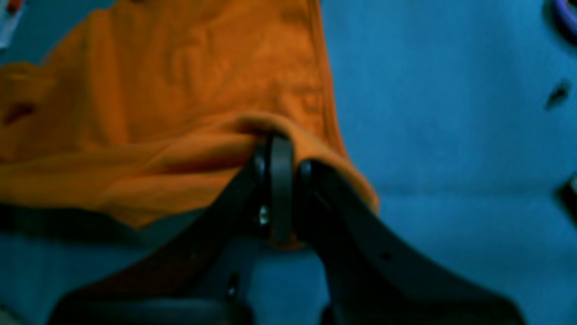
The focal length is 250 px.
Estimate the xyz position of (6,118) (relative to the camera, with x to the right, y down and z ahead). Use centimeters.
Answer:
(-37.3, -5.9, 31.9)

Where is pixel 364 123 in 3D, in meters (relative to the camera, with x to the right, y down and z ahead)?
(0.059, -0.031, 0.192)

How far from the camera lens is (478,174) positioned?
0.539ft

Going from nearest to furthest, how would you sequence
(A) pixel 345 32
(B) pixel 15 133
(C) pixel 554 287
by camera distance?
(C) pixel 554 287 < (A) pixel 345 32 < (B) pixel 15 133

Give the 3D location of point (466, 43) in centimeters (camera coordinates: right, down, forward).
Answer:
(13.2, -8.9, 18.2)

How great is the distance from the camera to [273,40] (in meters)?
0.232

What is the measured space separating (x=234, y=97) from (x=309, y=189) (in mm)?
168

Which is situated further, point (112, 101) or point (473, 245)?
point (112, 101)

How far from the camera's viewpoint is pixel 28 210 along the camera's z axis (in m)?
0.285

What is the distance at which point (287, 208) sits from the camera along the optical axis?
93 mm

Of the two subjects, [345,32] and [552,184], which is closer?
[552,184]

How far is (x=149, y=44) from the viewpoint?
27.7 cm

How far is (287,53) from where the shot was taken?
224 mm

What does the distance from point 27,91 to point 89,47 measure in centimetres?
11.3

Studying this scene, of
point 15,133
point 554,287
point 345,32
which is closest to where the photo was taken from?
point 554,287

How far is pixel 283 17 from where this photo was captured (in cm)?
23.3

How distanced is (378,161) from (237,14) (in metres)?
0.200

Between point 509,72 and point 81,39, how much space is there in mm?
442

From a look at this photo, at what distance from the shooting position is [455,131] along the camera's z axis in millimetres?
173

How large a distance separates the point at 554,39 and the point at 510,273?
161 mm

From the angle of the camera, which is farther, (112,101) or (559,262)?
(112,101)

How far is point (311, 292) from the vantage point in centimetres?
17.9

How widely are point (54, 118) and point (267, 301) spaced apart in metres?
0.328
